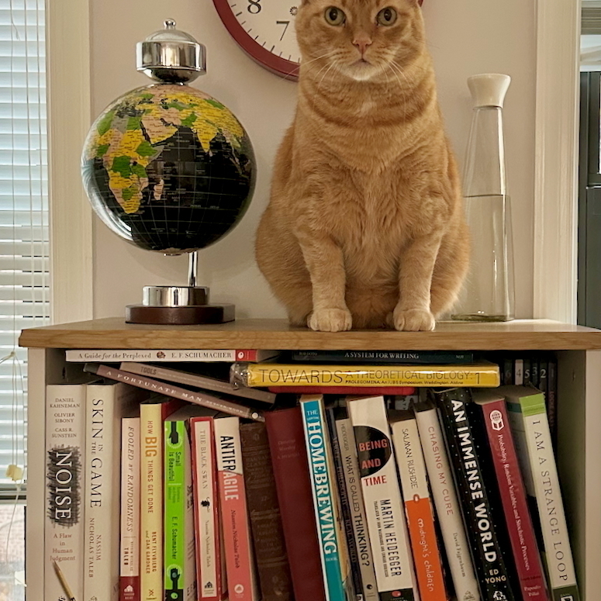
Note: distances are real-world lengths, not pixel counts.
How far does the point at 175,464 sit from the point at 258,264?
0.34 m

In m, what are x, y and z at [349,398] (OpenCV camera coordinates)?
(0.06, 0.12, 1.03)

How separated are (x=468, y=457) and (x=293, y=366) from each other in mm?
237

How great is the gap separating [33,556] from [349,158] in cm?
61

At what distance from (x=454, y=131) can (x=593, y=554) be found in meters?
0.69

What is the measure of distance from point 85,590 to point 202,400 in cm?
26

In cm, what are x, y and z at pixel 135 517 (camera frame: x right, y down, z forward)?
(-20, 26, 102)

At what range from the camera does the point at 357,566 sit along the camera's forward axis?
3.36ft

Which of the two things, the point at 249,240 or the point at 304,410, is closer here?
the point at 304,410

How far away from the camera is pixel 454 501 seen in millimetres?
1004

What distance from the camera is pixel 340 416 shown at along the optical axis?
1034 mm

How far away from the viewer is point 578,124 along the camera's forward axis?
1.38 metres

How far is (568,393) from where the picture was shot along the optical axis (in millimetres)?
1075

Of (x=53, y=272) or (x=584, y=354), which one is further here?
(x=53, y=272)

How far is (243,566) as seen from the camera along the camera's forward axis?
1021 mm

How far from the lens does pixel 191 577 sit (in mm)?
1032

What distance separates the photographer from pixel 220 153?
3.64 feet

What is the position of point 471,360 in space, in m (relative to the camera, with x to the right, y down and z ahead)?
(0.21, 0.07, 1.02)

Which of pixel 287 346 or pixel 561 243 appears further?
pixel 561 243

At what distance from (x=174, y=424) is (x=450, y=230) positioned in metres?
0.44

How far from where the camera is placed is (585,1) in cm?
133
